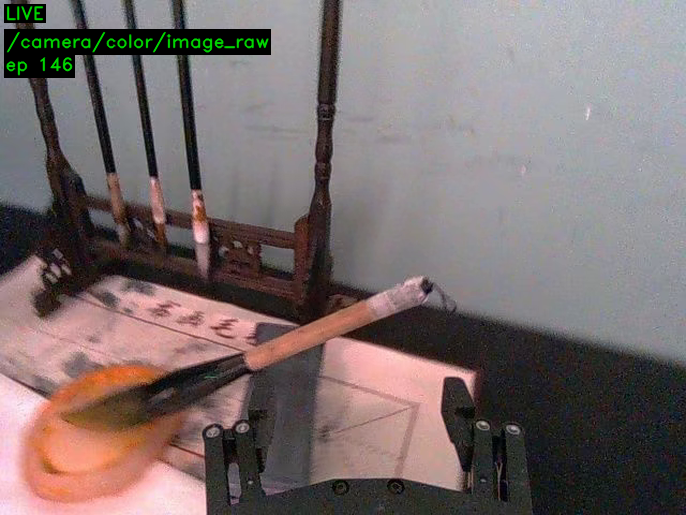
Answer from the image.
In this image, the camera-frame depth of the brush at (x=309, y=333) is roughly 0.24 m.
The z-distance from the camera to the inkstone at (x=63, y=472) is 0.25 m.
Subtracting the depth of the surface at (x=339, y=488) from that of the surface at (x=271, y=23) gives 0.28 m.
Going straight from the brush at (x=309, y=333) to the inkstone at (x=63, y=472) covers 0.17 m.
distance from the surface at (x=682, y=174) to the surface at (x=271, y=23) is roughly 0.37 m
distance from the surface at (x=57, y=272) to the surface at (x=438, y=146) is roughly 0.38 m
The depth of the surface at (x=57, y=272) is 0.41 m.
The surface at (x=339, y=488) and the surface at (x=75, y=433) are 0.24 m apart.
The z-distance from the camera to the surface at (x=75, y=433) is 0.27 m.
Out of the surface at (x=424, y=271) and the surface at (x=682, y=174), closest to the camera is the surface at (x=682, y=174).
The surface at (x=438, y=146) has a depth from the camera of 0.38 m.
